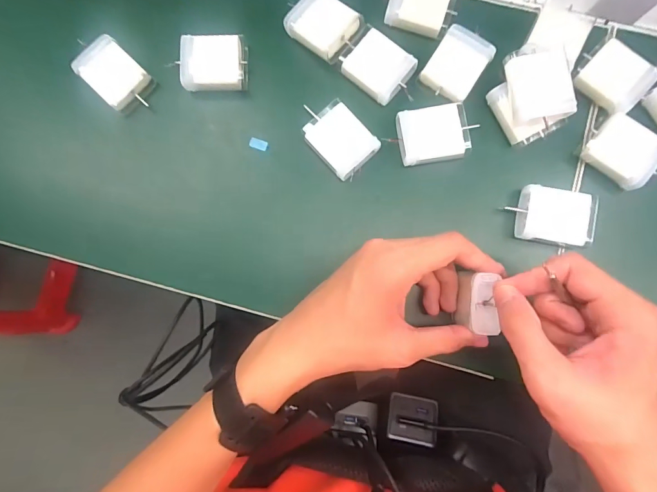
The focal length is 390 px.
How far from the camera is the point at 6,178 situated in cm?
51.9

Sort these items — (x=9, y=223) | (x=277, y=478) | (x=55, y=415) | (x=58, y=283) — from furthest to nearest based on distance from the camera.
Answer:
(x=55, y=415), (x=58, y=283), (x=9, y=223), (x=277, y=478)

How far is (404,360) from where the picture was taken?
0.845 feet

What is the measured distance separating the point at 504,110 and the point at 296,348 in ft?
0.78

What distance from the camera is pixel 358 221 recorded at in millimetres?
316

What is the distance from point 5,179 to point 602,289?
0.67 meters

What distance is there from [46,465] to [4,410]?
212 mm

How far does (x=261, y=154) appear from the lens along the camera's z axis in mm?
319

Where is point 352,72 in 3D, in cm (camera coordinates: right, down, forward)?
(1.9, -13.7, 30.5)

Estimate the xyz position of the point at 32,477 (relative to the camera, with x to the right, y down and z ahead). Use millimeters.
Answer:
(-889, 695, 1161)

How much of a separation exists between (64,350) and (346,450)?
120.4cm

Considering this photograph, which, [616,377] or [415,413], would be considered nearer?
[616,377]

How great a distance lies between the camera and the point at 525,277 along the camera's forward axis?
0.790 feet

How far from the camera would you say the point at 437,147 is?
29.8 cm

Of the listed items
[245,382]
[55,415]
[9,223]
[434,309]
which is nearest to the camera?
[245,382]

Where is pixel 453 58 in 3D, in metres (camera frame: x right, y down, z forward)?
(0.098, -0.147, 0.304)

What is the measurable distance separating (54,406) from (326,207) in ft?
4.58

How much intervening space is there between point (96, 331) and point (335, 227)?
1272 millimetres

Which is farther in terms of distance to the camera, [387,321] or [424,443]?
[424,443]

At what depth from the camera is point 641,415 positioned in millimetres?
207

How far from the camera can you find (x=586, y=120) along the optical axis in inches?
12.33

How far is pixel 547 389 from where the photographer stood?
206 mm

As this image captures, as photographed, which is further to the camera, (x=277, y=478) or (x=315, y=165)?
(x=277, y=478)
